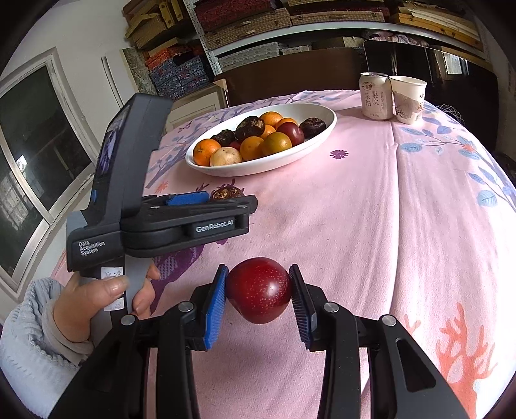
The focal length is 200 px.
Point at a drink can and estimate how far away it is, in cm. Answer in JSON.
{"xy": [375, 95], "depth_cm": 25.5}
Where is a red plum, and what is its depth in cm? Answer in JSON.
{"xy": [259, 288], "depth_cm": 9.8}
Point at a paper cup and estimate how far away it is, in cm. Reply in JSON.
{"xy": [408, 98], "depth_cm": 21.4}
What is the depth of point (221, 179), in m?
0.278
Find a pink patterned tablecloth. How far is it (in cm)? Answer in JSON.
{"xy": [370, 209], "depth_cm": 16.6}
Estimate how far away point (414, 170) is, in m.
0.176
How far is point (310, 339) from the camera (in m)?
0.064
